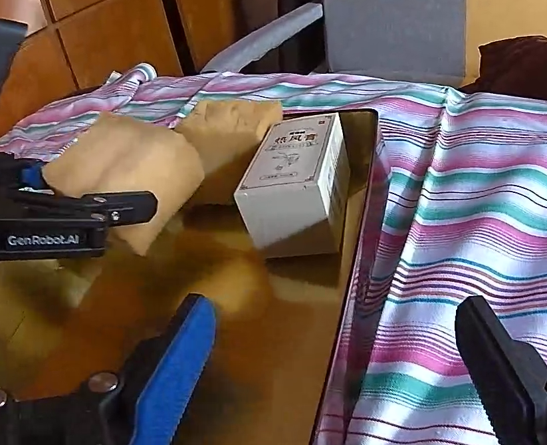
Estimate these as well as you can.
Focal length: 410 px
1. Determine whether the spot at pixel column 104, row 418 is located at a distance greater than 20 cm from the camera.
nope
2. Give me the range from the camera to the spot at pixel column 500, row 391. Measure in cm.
7.7 cm
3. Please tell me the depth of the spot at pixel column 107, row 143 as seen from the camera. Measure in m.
0.254 m
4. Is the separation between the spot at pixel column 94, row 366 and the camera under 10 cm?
nope
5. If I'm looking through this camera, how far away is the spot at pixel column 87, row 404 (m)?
0.074 m
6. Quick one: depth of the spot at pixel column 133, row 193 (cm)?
22.9 cm
